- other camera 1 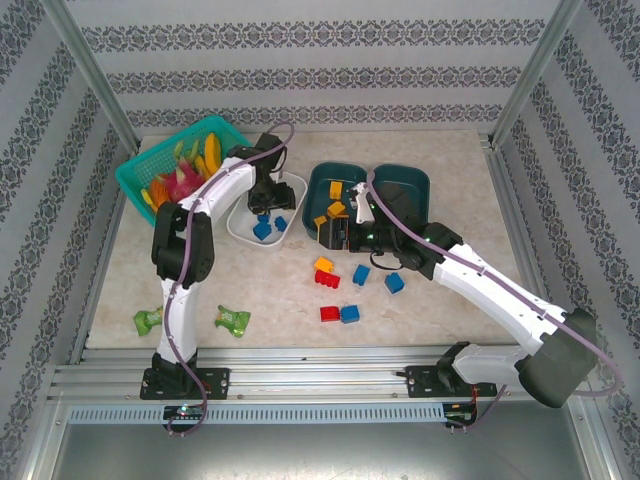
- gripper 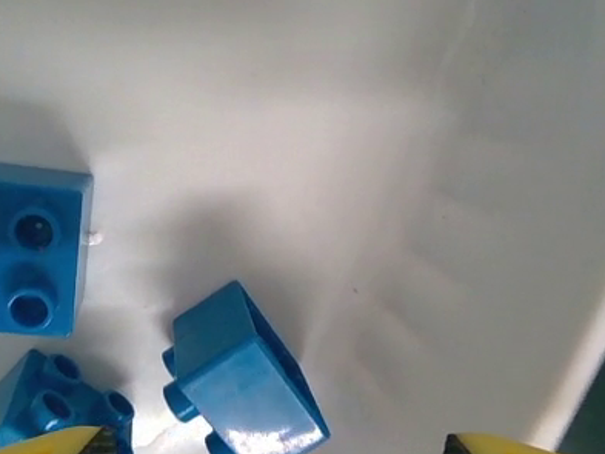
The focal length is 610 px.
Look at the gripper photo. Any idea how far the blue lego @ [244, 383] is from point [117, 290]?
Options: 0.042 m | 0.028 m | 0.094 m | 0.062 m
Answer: 0.042 m
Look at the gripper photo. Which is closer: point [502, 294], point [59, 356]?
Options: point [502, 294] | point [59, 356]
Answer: point [502, 294]
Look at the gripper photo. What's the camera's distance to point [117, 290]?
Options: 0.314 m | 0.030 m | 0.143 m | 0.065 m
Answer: 0.143 m
